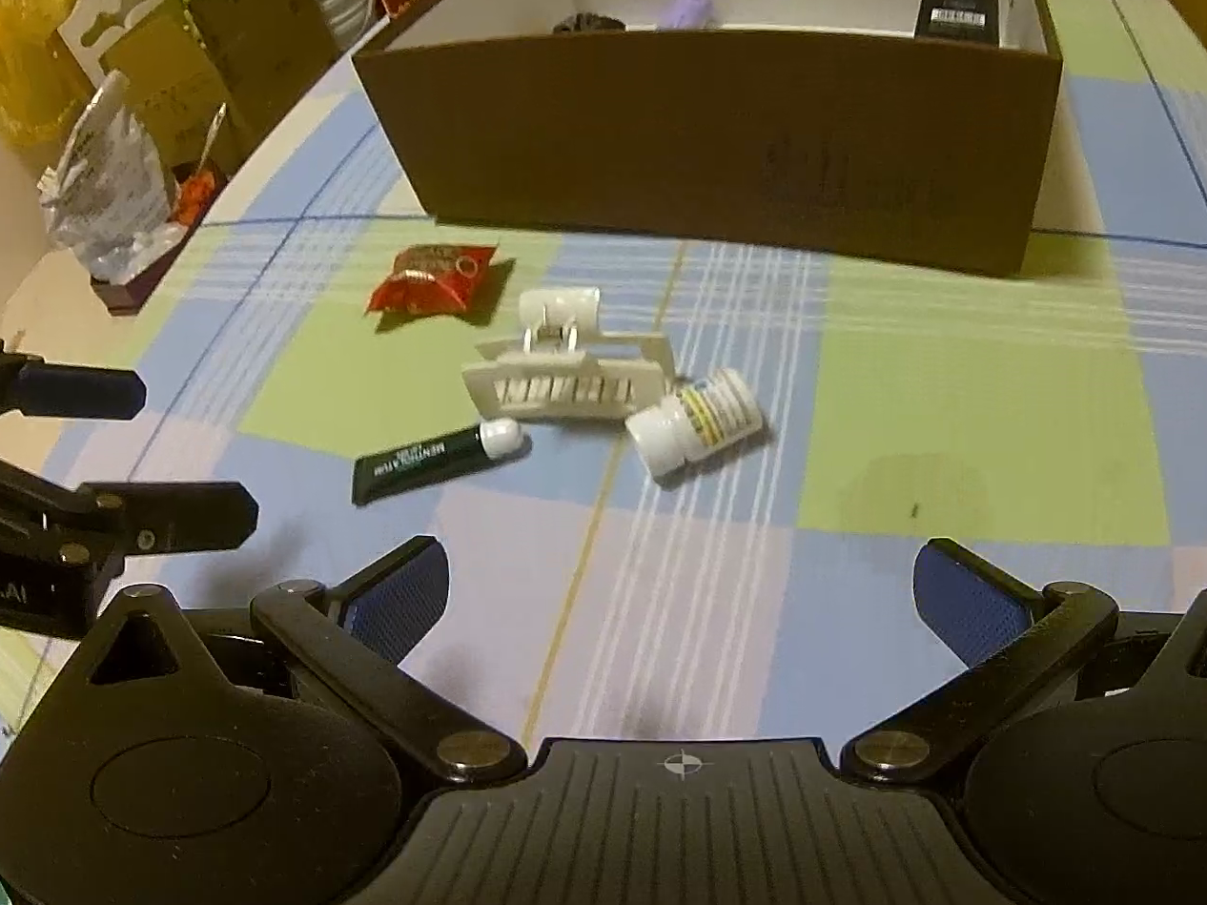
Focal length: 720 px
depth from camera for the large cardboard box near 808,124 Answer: 0.280 m.
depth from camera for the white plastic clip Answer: 0.268 m.
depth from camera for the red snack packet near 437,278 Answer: 0.340 m.
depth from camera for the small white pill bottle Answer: 0.260 m.
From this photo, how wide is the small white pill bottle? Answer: 0.027 m.
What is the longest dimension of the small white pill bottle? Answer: 0.047 m.
